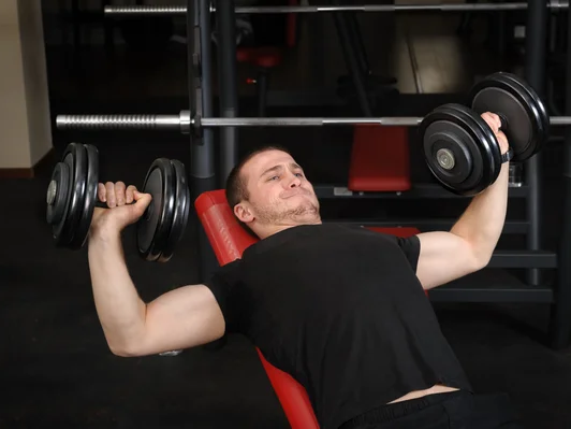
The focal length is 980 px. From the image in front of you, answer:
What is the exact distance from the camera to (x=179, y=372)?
2.78m

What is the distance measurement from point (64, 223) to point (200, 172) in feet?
3.53

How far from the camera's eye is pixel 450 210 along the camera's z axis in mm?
4168

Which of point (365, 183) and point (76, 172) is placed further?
point (365, 183)

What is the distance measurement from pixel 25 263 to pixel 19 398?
41.3 inches

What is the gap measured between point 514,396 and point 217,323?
1.14 m

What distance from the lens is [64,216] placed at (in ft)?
4.94

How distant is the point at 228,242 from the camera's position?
206cm

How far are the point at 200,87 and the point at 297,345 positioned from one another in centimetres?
95

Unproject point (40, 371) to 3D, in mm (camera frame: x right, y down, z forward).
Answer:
(-692, 442, 2766)

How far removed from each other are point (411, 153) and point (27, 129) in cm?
190

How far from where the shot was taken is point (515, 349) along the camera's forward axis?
9.36ft

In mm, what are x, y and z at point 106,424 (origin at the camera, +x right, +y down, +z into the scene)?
(-456, 534, 2497)

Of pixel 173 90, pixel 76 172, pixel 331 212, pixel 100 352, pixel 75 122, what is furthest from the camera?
pixel 173 90

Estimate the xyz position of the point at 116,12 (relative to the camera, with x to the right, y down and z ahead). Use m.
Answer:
(-0.46, -0.55, 2.65)

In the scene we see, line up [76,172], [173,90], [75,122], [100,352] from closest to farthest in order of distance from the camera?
[76,172] → [75,122] → [100,352] → [173,90]

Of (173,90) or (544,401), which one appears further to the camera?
(173,90)

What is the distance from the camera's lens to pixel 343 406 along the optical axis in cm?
162

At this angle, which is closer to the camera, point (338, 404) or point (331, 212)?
point (338, 404)

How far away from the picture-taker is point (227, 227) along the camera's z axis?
2.08 meters

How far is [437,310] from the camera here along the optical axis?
10.3 ft

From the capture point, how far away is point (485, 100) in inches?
78.1

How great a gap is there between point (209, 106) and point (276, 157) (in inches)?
25.5
